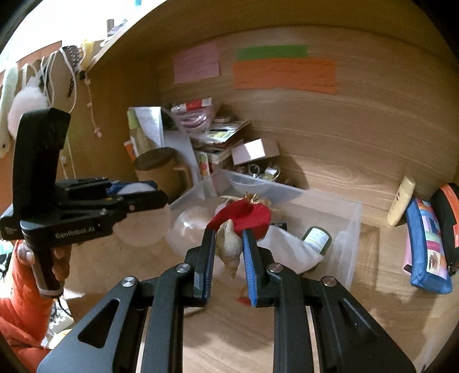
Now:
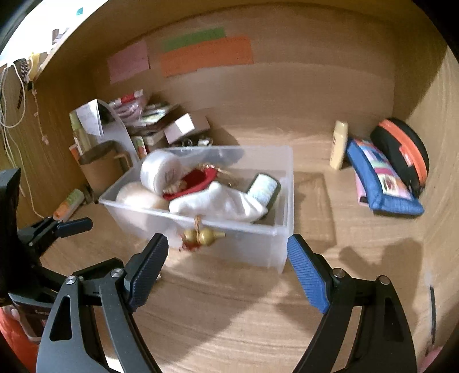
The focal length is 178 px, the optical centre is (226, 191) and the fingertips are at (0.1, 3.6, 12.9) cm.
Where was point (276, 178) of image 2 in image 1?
[330, 232]
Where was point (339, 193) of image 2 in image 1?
[388, 254]
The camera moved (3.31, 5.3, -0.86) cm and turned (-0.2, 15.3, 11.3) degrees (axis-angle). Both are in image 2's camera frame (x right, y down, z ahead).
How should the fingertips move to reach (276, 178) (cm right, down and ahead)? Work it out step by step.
Match in image 1: (330, 232)
Lens distortion: too large to triangulate
Depth by eye ~ 29.3 cm
Right of the camera ~ 8.5 cm
Down from the camera ~ -2.2 cm
From the fingertips = (right, down, depth) - fingertips = (8.5, -2.2, 29.3) - (0.1, 3.6, 12.9) = (8.4, -5.8, 16.4) cm
Between the fingers? no
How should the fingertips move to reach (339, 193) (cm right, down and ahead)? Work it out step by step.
Match in image 1: (388, 254)
Lens distortion: too large to triangulate
Depth by eye ~ 26.7 cm
Right of the camera ~ 19.8 cm
Down from the camera ~ 0.4 cm
From the fingertips = (right, down, depth) - fingertips = (19.8, 0.4, 26.7) - (0.1, 3.6, 12.9) = (19.7, -3.2, 13.8) cm
Between the fingers? no
